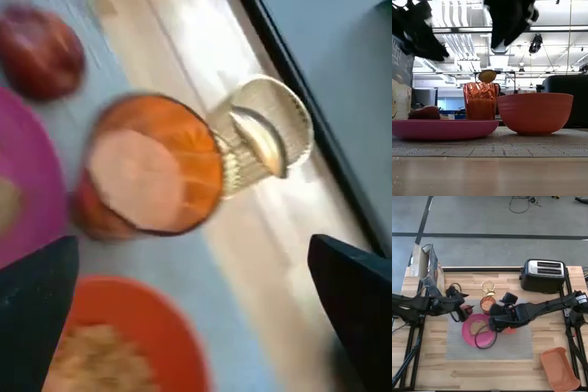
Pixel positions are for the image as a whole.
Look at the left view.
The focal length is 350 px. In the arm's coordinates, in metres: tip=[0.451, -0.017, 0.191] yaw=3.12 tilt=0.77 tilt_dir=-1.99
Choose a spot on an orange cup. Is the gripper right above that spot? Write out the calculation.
Orange cup: pixel (145, 178)
Spot straight below the gripper: (114, 288)
Gap right in the picture: about 0.015 m
Gap up in the picture: about 0.073 m
Picture right, in the arm's axes = (cos(yaw), sin(yaw)) = (cos(3.12), sin(3.12)) = (-1.000, 0.022)
Picture up, in the arm's axes = (-sin(yaw), cos(yaw)) = (-0.022, -1.000)
Move = gap right * picture right + gap up * picture up = 0.015 * (-1.000, 0.022) + 0.073 * (-0.022, -1.000) = (-0.017, -0.073) m
Goal = tip + move = (0.451, -0.017) + (-0.017, -0.073) = (0.434, -0.090) m
Length of the move = sqrt((-0.017)^2 + (-0.073)^2) = 0.075 m
Lined up (within 0.02 m)? 0.075 >= 0.02, so no
